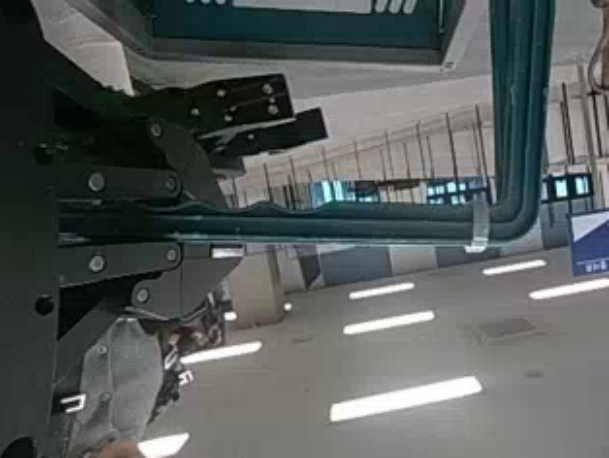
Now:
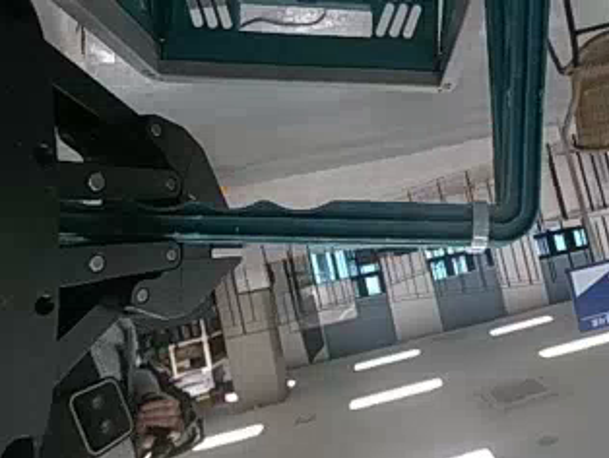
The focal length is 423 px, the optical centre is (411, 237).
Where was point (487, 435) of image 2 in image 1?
[474, 365]
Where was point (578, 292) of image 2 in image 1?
[576, 237]
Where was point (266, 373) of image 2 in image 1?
[265, 297]
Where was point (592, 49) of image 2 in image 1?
out of view
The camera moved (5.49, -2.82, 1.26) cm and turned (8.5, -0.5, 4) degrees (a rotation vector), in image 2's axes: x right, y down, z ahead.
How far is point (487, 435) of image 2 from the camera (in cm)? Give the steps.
In image 1: (474, 365)
Lens distortion: small
With the camera's turn undone = (474, 365) rotated by (-8.5, 0.5, -4) degrees = (493, 432)
Disparity in x = 493 - 487 = 6 px, too small to triangulate
Depth by eye: about 364.7 cm
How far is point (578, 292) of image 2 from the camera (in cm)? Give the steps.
In image 1: (576, 237)
Lens distortion: small
With the camera's turn undone = (576, 237) rotated by (-8.5, 0.5, -4) degrees = (584, 288)
Disparity in x = 584 - 578 = 6 px, too small to triangulate
Depth by eye: about 368.4 cm
